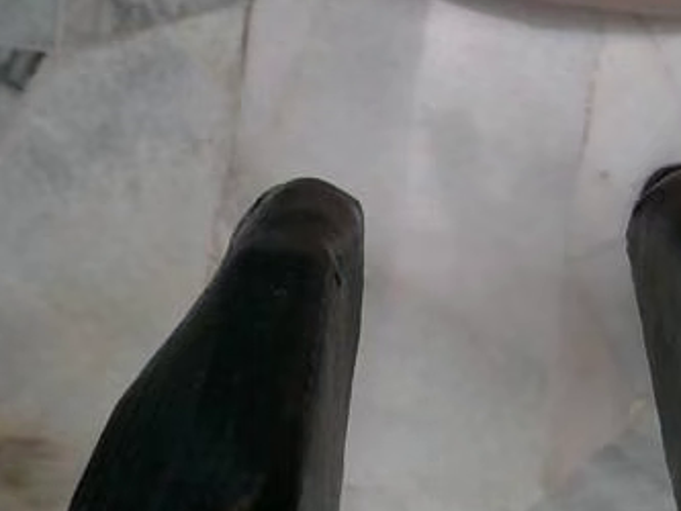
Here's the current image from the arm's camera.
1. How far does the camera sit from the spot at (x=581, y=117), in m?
Around 0.566 meters.
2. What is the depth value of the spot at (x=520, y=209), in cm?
About 58.3 centimeters from the camera.
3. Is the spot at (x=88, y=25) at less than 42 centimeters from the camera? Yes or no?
no
